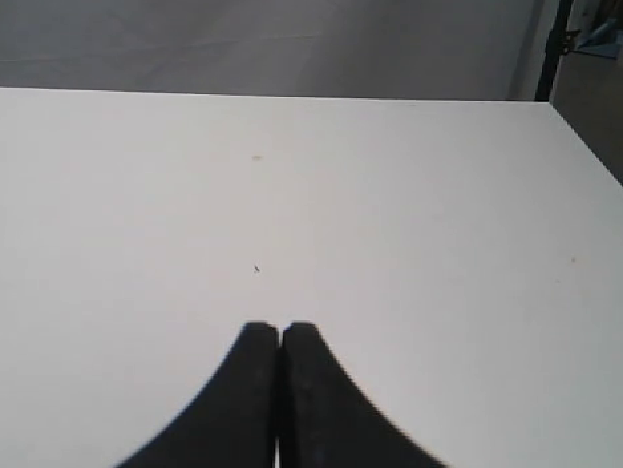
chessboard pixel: Not in view
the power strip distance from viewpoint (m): No power strip visible
